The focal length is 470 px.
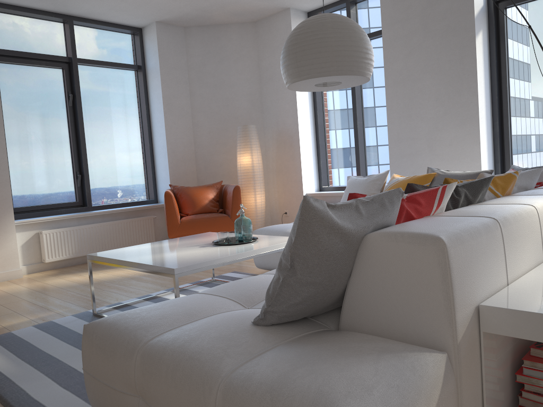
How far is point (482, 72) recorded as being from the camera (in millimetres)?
4606

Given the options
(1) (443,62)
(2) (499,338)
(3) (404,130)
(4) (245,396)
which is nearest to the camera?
(4) (245,396)

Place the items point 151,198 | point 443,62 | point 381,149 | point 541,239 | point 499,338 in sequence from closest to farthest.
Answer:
point 499,338
point 541,239
point 443,62
point 381,149
point 151,198

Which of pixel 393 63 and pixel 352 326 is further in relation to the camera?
pixel 393 63

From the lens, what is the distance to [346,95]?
20.1 feet

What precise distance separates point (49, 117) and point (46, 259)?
5.66 ft

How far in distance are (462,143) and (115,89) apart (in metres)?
4.38

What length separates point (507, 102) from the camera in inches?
186

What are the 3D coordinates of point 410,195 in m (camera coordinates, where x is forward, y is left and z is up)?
(1.81, -0.53, 0.03)

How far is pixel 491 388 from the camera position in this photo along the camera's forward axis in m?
1.42

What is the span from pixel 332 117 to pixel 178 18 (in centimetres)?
239

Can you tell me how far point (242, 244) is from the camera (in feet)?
10.6

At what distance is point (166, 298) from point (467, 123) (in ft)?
10.8

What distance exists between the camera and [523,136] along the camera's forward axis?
4704 mm

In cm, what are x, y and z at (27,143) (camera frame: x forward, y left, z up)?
(549, 284, 70)

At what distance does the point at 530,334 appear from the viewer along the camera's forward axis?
1278mm

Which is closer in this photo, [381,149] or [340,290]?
[340,290]

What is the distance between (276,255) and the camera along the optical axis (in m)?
4.05

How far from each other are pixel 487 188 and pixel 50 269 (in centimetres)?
480

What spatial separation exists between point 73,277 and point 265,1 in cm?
389

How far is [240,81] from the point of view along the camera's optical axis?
6548 mm

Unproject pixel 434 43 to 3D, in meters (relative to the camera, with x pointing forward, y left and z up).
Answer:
(4.77, -1.65, 1.62)

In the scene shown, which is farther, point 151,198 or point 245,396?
point 151,198
